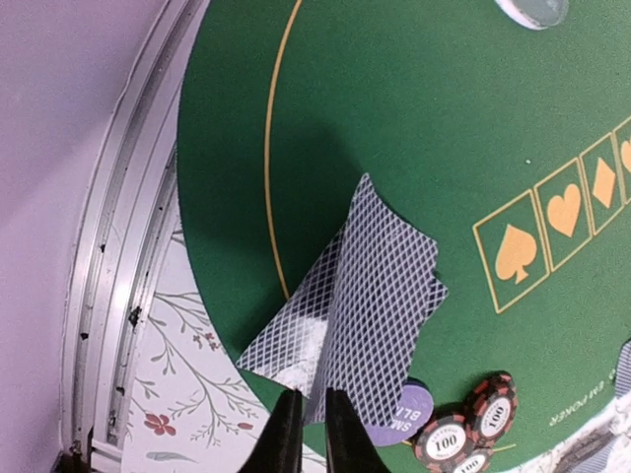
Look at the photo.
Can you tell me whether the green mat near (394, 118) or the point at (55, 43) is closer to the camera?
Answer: The point at (55, 43)
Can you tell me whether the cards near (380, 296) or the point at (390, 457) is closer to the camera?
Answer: The cards near (380, 296)
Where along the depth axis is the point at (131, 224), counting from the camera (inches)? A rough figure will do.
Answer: ~5 inches
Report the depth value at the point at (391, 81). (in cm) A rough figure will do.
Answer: ~13 centimetres
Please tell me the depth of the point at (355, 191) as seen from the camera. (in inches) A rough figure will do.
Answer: ~5 inches
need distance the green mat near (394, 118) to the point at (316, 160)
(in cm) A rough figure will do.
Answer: ~4 centimetres
